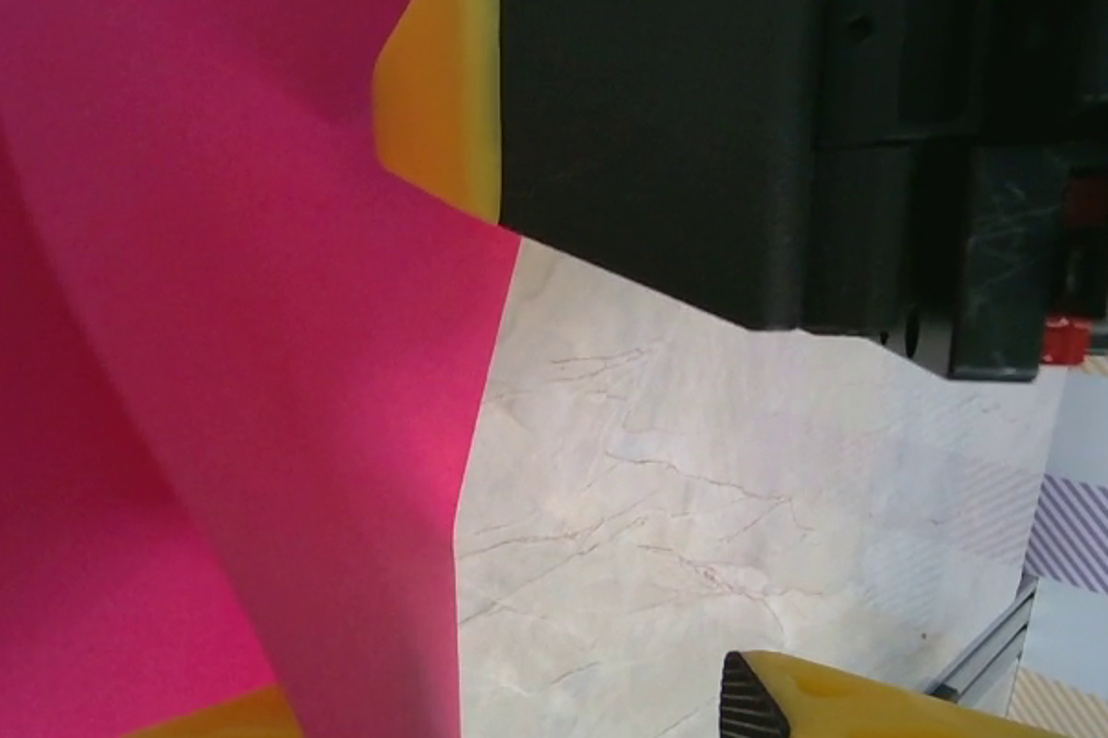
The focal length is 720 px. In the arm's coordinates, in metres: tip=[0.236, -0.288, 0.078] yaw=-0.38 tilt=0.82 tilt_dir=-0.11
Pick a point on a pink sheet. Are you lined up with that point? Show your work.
Pink sheet: pixel (241, 327)
Where the gripper would land if lowered straight down: (351, 560)
Offset right in the image ≈ -0.013 m
Offset up in the image ≈ 0.043 m
Image right, in the arm's axes = (cos(yaw), sin(yaw)) = (cos(-0.38), sin(-0.38)) = (0.929, -0.371)
Image up, in the arm's axes = (-sin(yaw), cos(yaw)) = (0.371, 0.929)
Move = offset right · image right + offset up · image up = -0.013 · (0.929, -0.371) + 0.043 · (0.371, 0.929) = (0.004, 0.045) m
New position = tip + move = (0.236, -0.288) + (0.004, 0.045) = (0.240, -0.243) m
Length of the move = √(0.004² + 0.045²) = 0.045 m
Lined up (within 0.02 m)? 0.045 ≥ 0.02, so no
